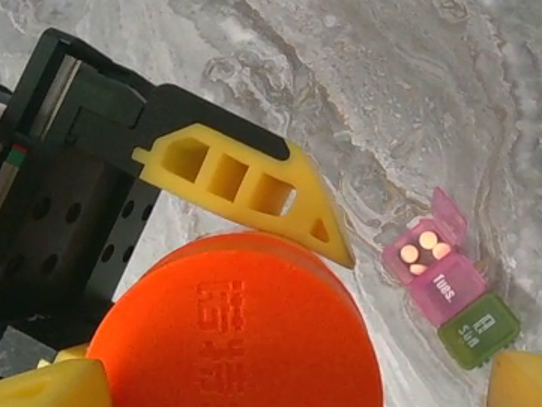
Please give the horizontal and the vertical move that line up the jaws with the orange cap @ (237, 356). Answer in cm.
Left: 1.0cm / up: 0.4cm
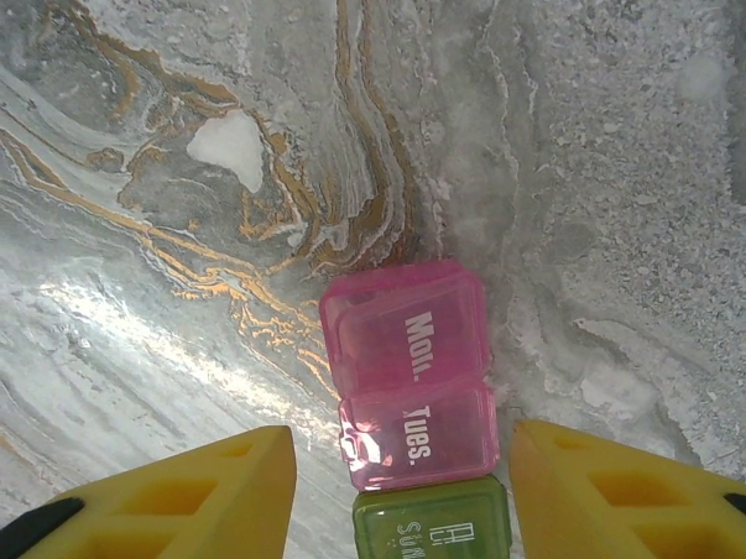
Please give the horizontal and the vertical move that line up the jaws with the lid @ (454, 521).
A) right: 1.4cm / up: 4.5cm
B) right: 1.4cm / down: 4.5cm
B
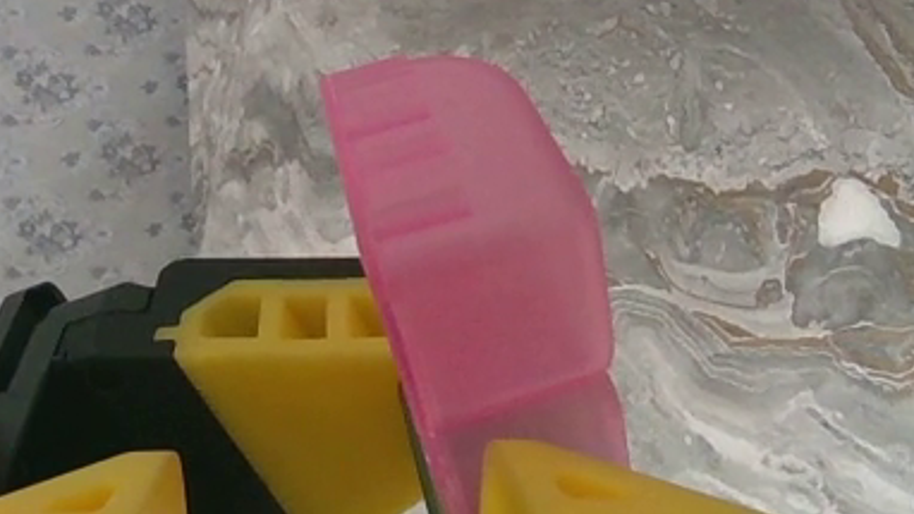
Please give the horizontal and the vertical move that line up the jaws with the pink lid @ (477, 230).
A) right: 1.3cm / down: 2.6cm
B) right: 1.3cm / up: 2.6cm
B
